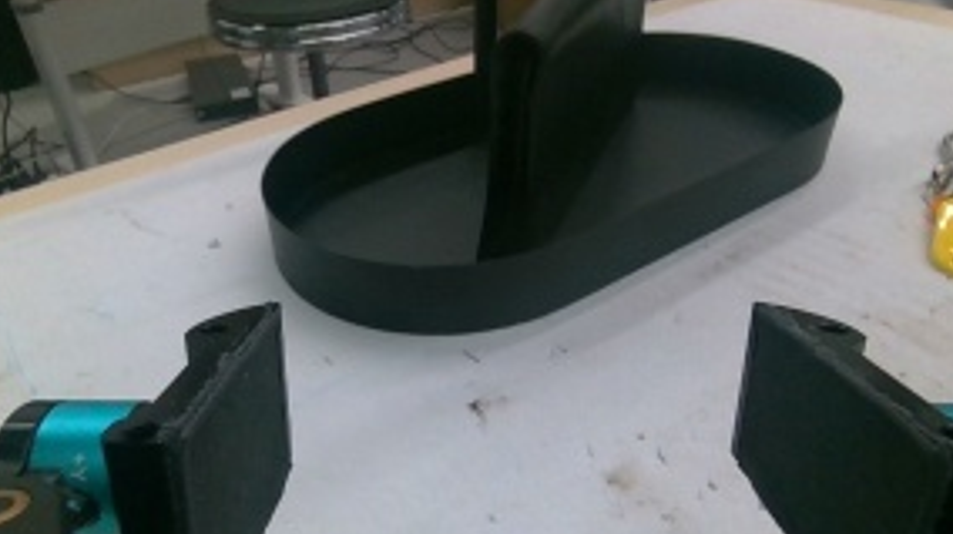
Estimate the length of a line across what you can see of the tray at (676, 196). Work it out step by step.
Physical size ≈ 9.4 cm
Edges: (495, 54), (612, 281)
Size in pixels = √((612 - 495)² + (281 - 54)²) = 255 px
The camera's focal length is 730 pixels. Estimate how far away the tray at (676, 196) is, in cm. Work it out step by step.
Distance from the camera = focal length · physical size / size in pixels = 730 · 9.4 / 255 = 26.9 cm
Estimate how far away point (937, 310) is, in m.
0.261
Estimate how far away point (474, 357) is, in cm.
25.3
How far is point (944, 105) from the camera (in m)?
0.402
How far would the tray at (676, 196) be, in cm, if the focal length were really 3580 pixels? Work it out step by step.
Distance from the camera = focal length · physical size / size in pixels = 3580 · 9.4 / 255 = 132.0 cm
